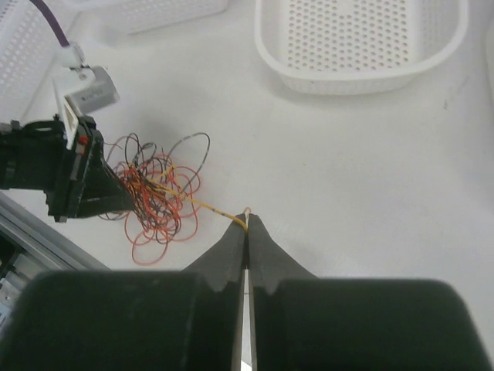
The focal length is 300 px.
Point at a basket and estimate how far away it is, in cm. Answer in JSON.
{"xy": [328, 46], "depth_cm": 45.6}
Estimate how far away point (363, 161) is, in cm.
40.3
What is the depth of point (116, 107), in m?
0.499
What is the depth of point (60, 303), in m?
0.032
